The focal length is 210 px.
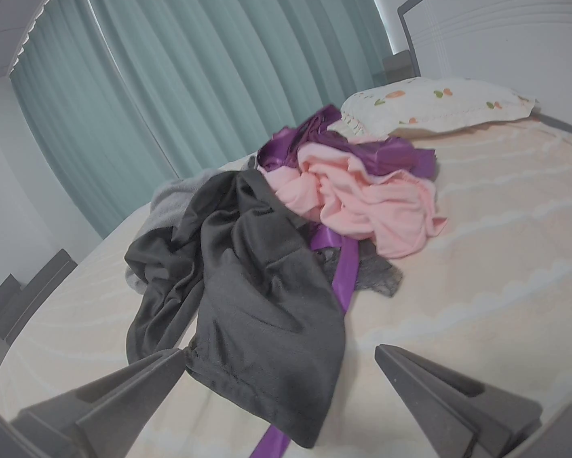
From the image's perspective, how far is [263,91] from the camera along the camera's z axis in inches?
47.45

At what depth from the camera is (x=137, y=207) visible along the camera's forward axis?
180.8 centimetres

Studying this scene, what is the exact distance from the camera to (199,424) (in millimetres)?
111

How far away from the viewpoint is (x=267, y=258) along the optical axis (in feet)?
0.698

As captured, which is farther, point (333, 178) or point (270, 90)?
point (270, 90)

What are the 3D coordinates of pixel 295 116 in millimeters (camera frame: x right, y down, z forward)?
(68, -729, 1281)

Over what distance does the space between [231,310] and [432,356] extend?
15.2 cm

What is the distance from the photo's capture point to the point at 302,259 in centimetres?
19.4

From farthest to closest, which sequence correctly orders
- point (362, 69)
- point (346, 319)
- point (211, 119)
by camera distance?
point (211, 119), point (362, 69), point (346, 319)

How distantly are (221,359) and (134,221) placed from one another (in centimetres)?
111.5

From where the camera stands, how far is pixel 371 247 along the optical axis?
0.199 m

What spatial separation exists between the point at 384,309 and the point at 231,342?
12.2cm

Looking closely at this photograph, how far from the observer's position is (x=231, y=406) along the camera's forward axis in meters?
0.120

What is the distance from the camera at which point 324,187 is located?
9.12 inches

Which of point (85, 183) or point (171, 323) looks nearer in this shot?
point (171, 323)

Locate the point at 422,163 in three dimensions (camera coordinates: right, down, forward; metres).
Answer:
(0.177, -0.087, 0.242)

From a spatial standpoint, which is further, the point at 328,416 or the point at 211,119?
the point at 211,119

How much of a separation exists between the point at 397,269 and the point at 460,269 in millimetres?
54

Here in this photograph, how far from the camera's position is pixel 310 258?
7.65 inches

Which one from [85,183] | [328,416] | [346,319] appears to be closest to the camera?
[328,416]

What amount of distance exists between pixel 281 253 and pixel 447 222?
0.177 metres

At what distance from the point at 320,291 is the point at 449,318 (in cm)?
10.1

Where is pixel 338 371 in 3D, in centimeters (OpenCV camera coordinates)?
(3.3, 8.6, 11.0)
